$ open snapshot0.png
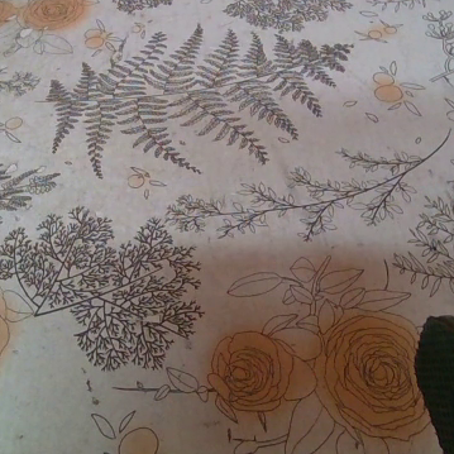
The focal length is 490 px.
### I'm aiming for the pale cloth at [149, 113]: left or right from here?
For the pale cloth at [149, 113], it's left.

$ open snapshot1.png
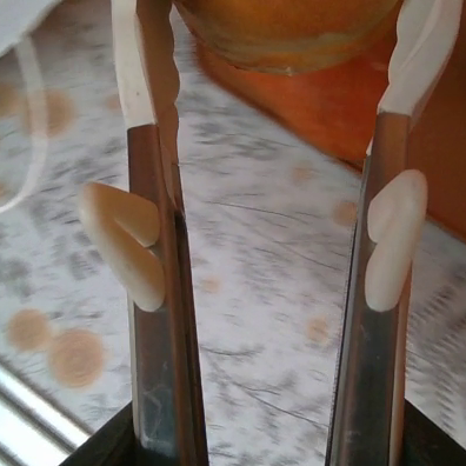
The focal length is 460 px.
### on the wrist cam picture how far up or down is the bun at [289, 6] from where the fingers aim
You need 3.1 in up.

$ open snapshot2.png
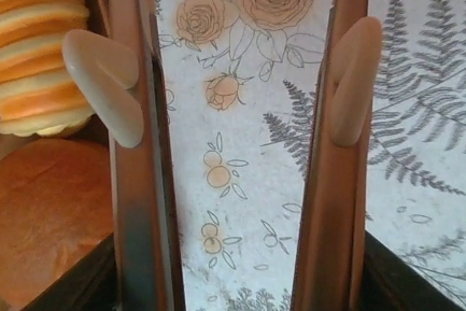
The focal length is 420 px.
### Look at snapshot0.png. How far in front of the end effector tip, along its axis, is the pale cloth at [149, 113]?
Roughly 6.0 in.

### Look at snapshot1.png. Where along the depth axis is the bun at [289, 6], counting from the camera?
Approximately 4.3 in.

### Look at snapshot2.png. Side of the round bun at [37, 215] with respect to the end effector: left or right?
For the round bun at [37, 215], it's left.

